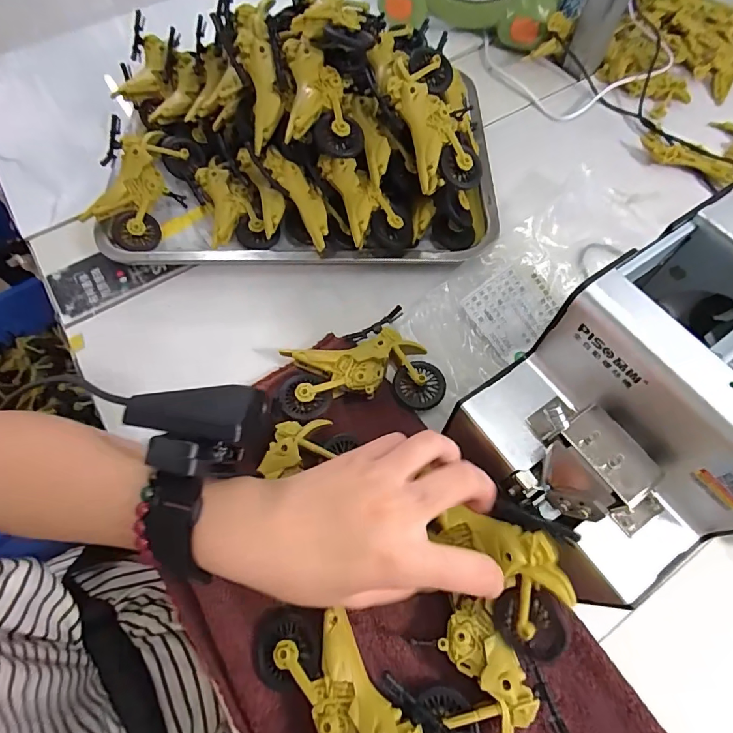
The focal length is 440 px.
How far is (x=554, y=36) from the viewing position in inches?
18.81

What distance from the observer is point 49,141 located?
3.028 ft

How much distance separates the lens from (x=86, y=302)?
369 mm

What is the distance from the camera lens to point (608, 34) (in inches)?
18.33

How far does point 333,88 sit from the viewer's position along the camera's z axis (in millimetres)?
339

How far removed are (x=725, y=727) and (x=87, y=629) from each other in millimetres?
494

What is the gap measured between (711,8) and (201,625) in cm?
81.2

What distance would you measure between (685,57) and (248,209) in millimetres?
515

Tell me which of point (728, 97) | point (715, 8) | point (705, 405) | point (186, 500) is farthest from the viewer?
point (715, 8)

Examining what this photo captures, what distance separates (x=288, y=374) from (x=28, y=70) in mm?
887

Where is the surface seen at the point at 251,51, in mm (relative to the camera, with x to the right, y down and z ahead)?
(-89, -243, 337)

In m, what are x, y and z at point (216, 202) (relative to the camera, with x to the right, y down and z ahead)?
(-0.134, -0.147, 0.392)

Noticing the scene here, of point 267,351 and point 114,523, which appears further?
point 267,351

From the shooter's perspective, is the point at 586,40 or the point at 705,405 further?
the point at 586,40

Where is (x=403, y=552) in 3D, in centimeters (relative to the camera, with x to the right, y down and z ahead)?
(1.8, 8.8, 20.8)

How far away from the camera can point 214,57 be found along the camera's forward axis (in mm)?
407

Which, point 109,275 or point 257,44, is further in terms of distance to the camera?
point 109,275

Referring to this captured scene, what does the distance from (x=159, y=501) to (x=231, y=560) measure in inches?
1.89

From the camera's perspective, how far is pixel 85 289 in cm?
37.7

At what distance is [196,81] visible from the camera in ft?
1.33

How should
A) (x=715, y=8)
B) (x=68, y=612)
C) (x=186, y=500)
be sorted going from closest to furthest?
(x=186, y=500), (x=68, y=612), (x=715, y=8)

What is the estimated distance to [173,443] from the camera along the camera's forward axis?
213 millimetres

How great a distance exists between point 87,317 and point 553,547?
381mm
